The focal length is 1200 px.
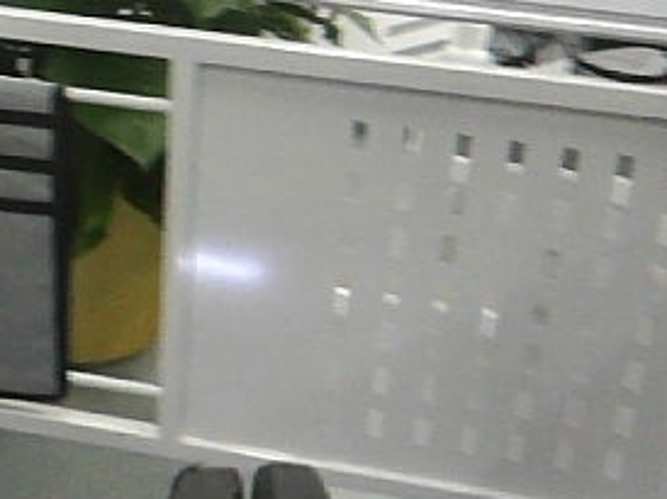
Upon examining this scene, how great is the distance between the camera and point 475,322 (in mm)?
970

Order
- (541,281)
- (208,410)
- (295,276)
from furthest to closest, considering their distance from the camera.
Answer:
(541,281) > (208,410) > (295,276)

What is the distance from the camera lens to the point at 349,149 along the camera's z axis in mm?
922

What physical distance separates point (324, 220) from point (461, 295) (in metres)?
0.123

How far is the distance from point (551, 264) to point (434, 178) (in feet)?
0.368

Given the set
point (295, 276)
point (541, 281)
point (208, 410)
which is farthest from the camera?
point (541, 281)

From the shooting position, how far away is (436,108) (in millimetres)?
898

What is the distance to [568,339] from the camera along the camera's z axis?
96.5 centimetres

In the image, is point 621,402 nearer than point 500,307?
Yes

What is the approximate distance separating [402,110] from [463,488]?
278mm

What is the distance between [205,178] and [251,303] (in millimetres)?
91

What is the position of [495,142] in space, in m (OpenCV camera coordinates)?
(0.119, -0.079, 0.903)

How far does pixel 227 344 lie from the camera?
82.4 cm

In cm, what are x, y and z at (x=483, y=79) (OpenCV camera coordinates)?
(10.6, -12.2, 87.7)

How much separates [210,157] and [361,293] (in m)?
0.163

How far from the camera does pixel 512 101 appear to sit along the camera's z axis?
884 millimetres

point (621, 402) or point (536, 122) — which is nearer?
point (621, 402)

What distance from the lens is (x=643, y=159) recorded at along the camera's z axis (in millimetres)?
895

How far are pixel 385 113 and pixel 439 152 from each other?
0.050 m

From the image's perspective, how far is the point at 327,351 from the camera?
81.2 cm

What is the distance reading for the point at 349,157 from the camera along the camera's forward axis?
3.034ft

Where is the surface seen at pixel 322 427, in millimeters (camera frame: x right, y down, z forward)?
(-8, 124, 838)

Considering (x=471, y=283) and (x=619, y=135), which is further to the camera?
(x=471, y=283)
